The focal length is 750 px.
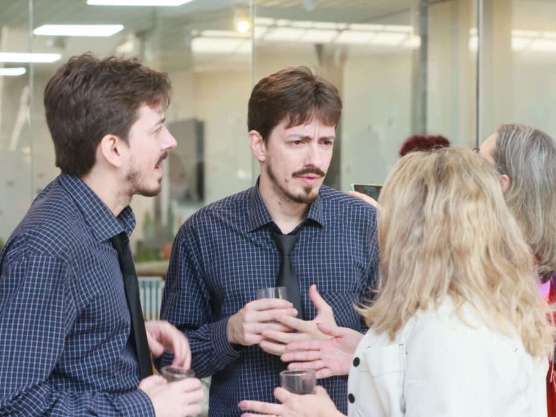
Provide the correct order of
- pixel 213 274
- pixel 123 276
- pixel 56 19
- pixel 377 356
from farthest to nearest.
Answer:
pixel 56 19
pixel 213 274
pixel 123 276
pixel 377 356

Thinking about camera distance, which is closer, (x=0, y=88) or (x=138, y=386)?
(x=138, y=386)

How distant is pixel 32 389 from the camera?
1564 mm

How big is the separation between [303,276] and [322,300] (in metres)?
0.26

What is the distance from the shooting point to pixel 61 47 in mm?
5872

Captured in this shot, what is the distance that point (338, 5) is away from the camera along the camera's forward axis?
6194mm

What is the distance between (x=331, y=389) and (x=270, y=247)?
488 millimetres

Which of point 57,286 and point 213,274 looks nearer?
point 57,286

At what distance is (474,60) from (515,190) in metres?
4.21

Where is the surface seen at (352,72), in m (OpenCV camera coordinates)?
(0.63, -1.15, 6.33)

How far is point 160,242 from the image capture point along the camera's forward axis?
6315 millimetres

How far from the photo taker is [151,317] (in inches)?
231

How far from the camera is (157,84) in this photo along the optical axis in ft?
6.30

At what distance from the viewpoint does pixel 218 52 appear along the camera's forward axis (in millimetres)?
6232

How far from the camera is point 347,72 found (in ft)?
20.8

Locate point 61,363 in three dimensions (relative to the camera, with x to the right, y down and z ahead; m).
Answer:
(-0.48, 0.35, 1.67)

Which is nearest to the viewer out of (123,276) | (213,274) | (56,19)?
(123,276)

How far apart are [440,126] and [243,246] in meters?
4.40

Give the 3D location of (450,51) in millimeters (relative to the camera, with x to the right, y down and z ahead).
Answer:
(1490, -1358, 6461)

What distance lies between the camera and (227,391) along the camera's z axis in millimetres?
2346

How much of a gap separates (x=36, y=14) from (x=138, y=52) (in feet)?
2.85

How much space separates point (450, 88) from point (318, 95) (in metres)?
4.34

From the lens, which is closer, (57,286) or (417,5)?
(57,286)
